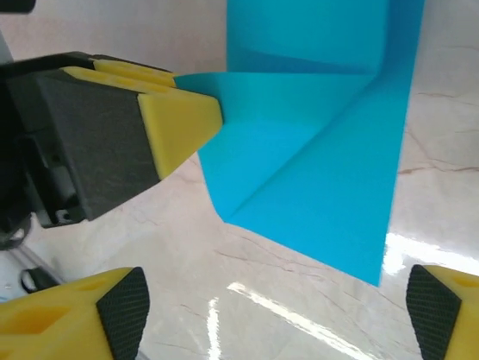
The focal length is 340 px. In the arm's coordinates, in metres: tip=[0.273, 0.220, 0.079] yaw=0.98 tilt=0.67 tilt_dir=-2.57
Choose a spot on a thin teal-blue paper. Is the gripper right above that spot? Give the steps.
Thin teal-blue paper: at (299, 165)
Spot straight below the gripper: (369, 208)
Offset right in the picture ≈ -0.036 m
Offset up in the picture ≈ 0.014 m
Picture right, in the arm's axes = (cos(yaw), sin(yaw)) = (cos(0.98), sin(0.98)) = (0.557, 0.830)
Picture up, in the arm's axes = (-sin(yaw), cos(yaw)) = (-0.830, 0.557)
Move = offset right × picture right + offset up × picture up = -0.036 × (0.557, 0.830) + 0.014 × (-0.830, 0.557) = (-0.032, -0.022) m
Goal = tip + move = (0.273, 0.220) + (-0.032, -0.022) = (0.241, 0.198) m
Distance to move = √((-0.032)² + (-0.022)²) = 0.039 m
Lined up (within 0.02 m)? 0.039 ≥ 0.02, so no
